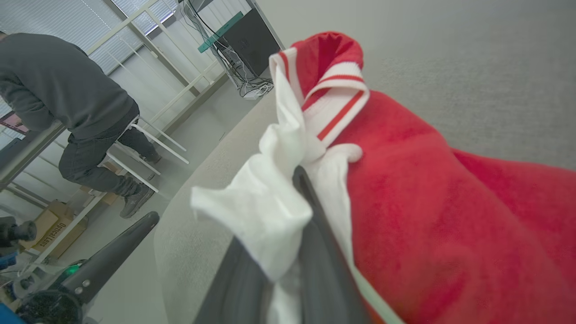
Comparing how far pixel (512, 99) and pixel (500, 56) are from the camera, the farther is pixel (500, 56).
Relative to the camera, pixel (227, 42) sits at a depth of one hundred fifty-eight centimetres.
The depth of pixel (532, 110) is fifteen centimetres.
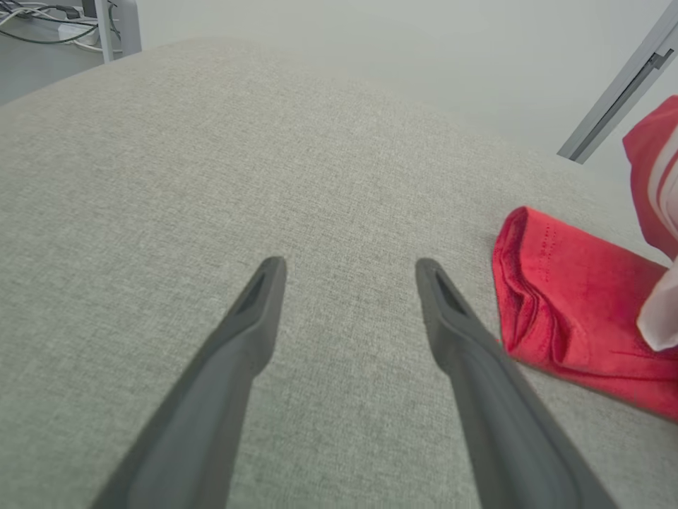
Comparing how far the garment at (574, 297) and pixel (44, 309) are from the camera, the farther is the garment at (574, 297).
Relative to the camera, pixel (66, 233) sits at a depth of seventeen centimetres.
The depth of pixel (539, 193) is twenty-nine centimetres.
